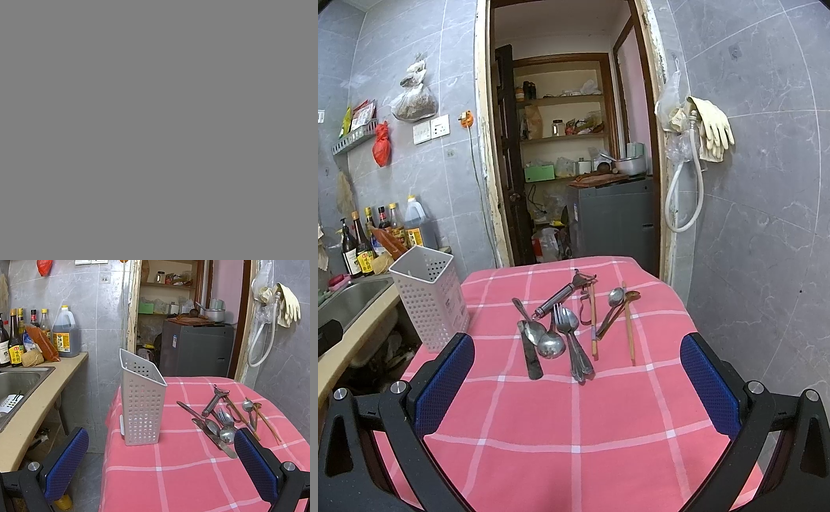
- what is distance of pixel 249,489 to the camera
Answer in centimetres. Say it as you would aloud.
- twenty-three centimetres
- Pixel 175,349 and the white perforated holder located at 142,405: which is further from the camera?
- pixel 175,349
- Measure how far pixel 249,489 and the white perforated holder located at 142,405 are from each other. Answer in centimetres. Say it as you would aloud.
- twenty-four centimetres
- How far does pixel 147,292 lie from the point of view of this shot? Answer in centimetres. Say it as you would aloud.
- one hundred ninety-seven centimetres
